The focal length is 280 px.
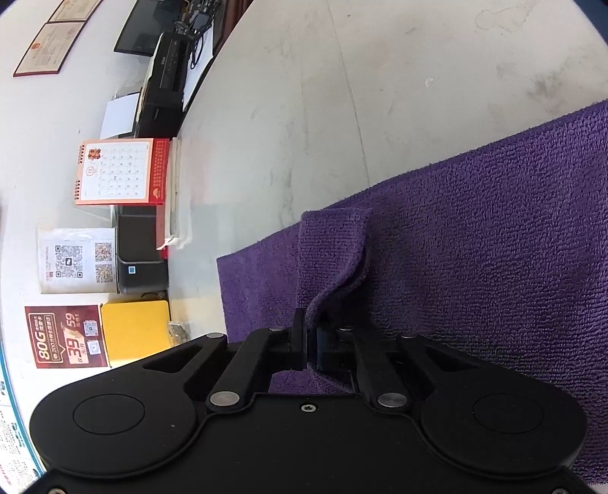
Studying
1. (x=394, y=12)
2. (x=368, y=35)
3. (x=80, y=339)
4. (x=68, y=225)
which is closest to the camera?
(x=394, y=12)

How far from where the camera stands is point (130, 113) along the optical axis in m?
0.886

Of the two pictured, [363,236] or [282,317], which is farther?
[282,317]

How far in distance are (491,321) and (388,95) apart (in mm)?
129

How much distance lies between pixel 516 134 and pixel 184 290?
0.632 meters

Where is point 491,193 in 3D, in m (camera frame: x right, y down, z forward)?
(0.075, -0.023, 0.098)

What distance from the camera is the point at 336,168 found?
18.1 centimetres

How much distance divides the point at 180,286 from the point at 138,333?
285 millimetres

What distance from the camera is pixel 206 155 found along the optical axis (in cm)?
42.9

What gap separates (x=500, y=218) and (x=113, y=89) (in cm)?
145.7

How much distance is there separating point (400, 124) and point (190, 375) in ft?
0.485

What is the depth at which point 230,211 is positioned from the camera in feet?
1.098

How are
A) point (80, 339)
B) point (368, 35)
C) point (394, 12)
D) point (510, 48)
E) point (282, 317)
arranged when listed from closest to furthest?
point (510, 48)
point (394, 12)
point (368, 35)
point (282, 317)
point (80, 339)

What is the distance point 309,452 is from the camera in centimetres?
4.1

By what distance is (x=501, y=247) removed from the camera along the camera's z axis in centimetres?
9.5

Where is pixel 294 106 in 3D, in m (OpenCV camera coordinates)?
(-0.012, -0.121, 0.219)

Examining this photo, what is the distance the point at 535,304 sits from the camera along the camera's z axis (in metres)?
0.082

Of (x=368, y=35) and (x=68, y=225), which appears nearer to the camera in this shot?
(x=368, y=35)

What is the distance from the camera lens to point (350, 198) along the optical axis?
0.533 feet

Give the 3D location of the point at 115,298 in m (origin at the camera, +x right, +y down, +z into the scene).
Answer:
(-0.621, 0.157, 0.754)

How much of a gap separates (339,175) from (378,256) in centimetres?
6.6

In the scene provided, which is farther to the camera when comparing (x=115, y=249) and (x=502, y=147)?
(x=115, y=249)

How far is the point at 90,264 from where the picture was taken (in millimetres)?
704
